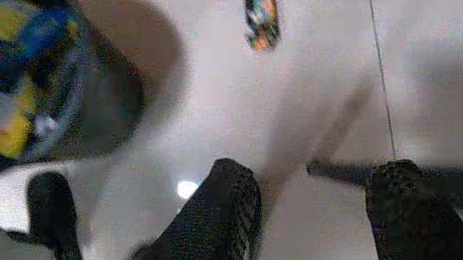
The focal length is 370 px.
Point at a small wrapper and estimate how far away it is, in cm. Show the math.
Location: (262, 12)
Endpoints: (245, 12), (277, 10)
Size in pixels = √((277 − 245)² + (12 − 10)²) = 32 px
Physical size ≈ 5.4 cm
Distance from the camera = focal length × physical size / size in pixels = 370 × 5.4 / 32 = 62.4 cm
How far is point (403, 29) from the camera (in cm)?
64.4
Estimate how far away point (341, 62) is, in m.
0.635
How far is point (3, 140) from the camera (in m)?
0.393
